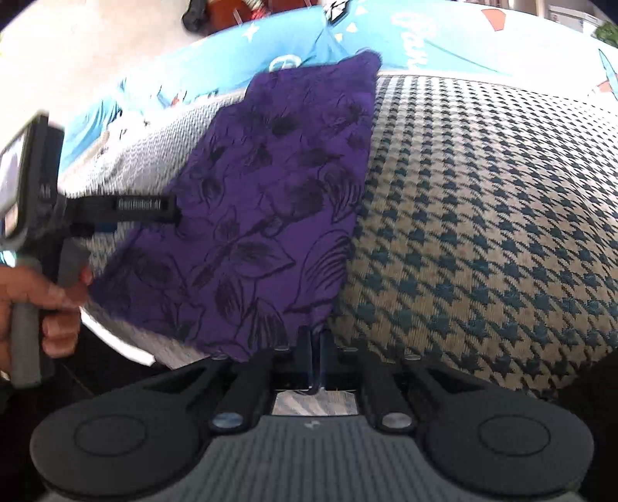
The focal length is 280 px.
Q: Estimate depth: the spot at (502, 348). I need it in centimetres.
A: Around 13.9cm
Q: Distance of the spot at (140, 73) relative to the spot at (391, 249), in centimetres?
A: Around 92.6cm
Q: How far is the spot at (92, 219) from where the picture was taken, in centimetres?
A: Around 16.0cm
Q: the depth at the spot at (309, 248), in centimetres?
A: Around 20.1cm
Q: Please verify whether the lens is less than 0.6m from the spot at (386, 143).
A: Yes
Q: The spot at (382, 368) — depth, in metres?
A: Around 0.081m
